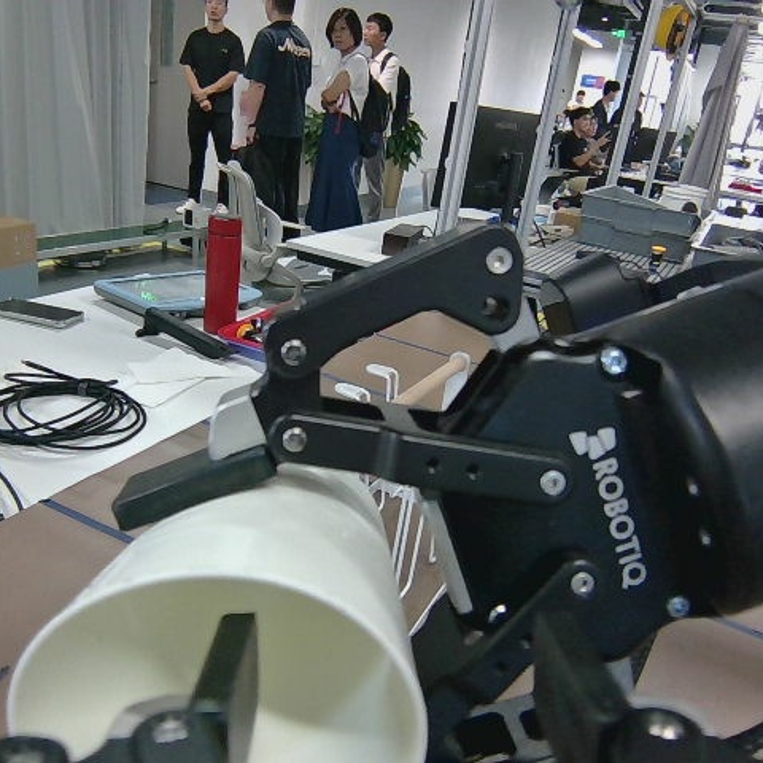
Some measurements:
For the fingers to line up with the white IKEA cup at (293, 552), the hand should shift 22mm left.
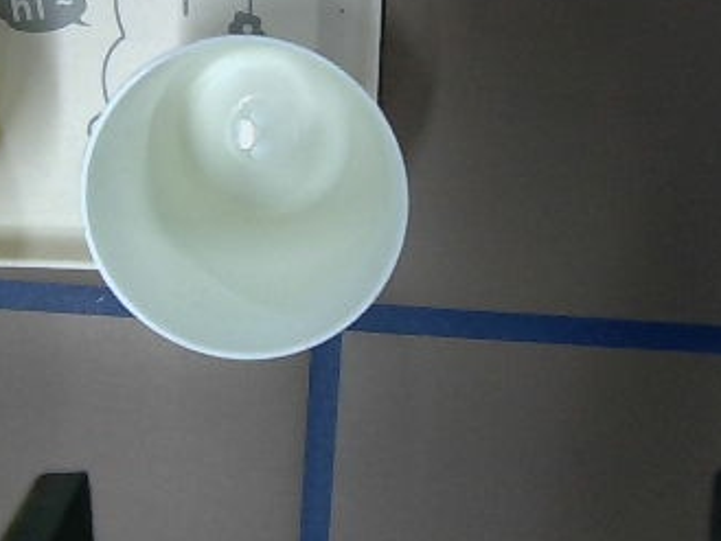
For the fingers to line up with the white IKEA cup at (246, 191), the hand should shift 41mm left.
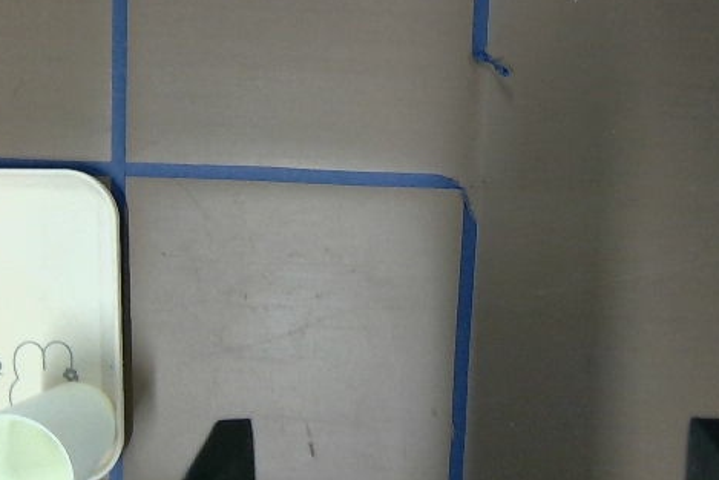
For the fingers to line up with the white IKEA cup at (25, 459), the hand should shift 285mm left.
